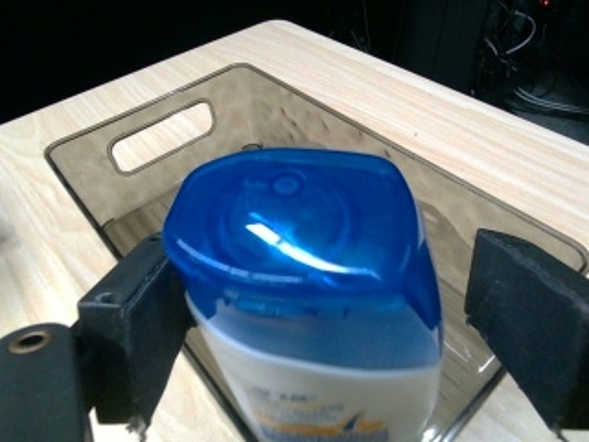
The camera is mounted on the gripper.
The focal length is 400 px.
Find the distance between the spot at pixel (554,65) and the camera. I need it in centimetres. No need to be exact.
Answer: 145 centimetres.
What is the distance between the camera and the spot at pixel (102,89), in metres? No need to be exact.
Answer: Somewhere near 0.45 metres.
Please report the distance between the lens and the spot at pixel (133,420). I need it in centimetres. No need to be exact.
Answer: The depth is 7 centimetres.
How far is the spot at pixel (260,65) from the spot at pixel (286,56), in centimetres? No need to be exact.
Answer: About 3 centimetres, straight-line.
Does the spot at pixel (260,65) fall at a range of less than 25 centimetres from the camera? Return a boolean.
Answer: false
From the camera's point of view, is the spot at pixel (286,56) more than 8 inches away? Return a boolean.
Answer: true
